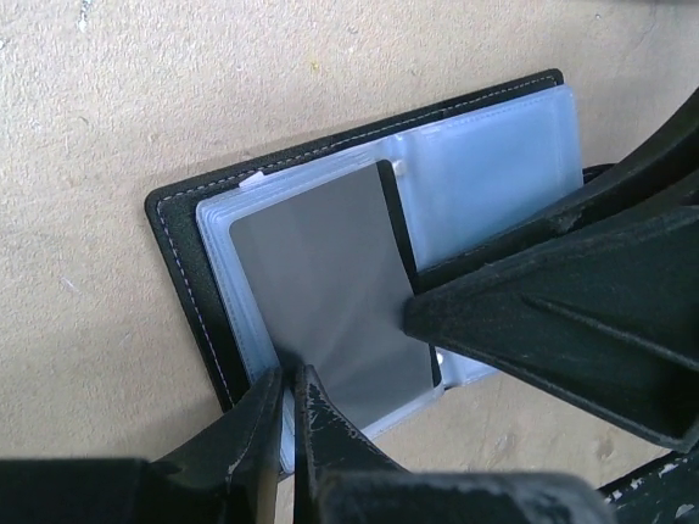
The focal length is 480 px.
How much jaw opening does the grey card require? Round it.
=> Best guess: 0.05 meters.
